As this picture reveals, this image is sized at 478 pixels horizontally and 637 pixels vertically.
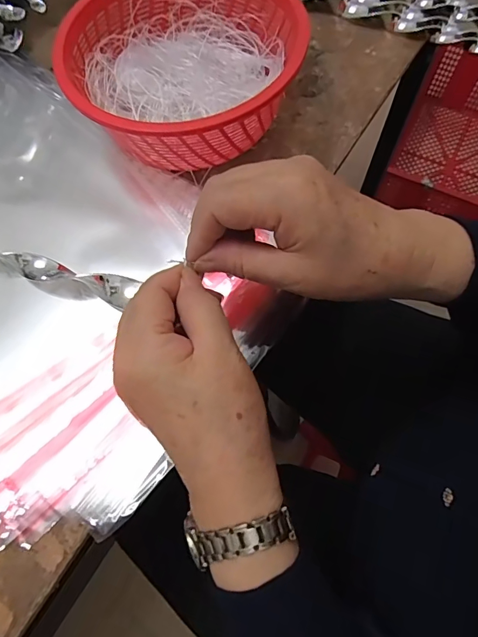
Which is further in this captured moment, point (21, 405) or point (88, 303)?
point (88, 303)

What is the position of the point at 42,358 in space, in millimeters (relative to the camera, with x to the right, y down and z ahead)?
(-137, 27, 299)

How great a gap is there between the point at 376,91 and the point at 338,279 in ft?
0.815

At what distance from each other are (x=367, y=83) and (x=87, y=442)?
1.229ft

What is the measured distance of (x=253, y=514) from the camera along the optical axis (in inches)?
7.91

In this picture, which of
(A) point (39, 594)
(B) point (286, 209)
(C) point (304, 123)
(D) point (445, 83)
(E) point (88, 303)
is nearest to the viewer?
(B) point (286, 209)

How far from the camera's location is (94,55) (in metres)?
0.335

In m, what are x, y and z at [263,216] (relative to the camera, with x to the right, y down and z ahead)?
(0.012, -0.050, 0.208)

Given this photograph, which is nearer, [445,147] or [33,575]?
[33,575]

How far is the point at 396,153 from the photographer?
130.8cm

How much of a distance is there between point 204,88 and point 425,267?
0.229 m

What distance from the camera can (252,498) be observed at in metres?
0.200

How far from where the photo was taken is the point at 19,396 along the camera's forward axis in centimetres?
28.3

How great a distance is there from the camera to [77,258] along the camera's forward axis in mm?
321

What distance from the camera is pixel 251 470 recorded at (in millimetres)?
200

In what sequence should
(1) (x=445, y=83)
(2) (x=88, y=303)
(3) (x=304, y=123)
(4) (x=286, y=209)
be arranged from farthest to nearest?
1. (1) (x=445, y=83)
2. (3) (x=304, y=123)
3. (2) (x=88, y=303)
4. (4) (x=286, y=209)

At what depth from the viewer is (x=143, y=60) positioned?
34.7 centimetres

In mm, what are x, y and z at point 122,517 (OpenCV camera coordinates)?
(-70, 118, 260)

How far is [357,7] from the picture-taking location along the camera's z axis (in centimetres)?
40.3

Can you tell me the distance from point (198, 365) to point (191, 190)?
0.592ft

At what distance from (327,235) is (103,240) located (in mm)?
188

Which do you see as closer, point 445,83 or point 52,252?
point 52,252

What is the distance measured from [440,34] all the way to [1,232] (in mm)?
421
